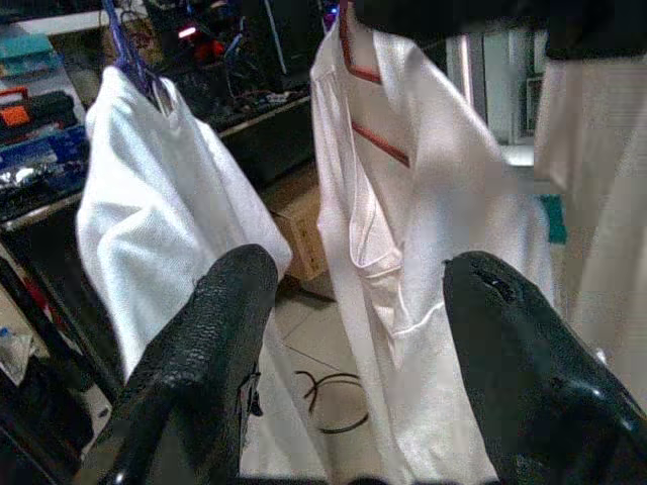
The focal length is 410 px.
Q: Say which is nearer to the lens: the spot at pixel (453, 289) or the spot at pixel (355, 240).
A: The spot at pixel (453, 289).
Q: What distance separates the spot at pixel (22, 160) from the camera? A rough figure will do.
A: Around 94 centimeters.
Q: Say the depth of the spot at pixel (242, 294). A rough figure will do.
A: Around 8 centimeters.
Q: How far is it from the spot at pixel (496, 335) over to the spot at pixel (242, 294)? A rough figure will do.
A: Around 5 centimeters.
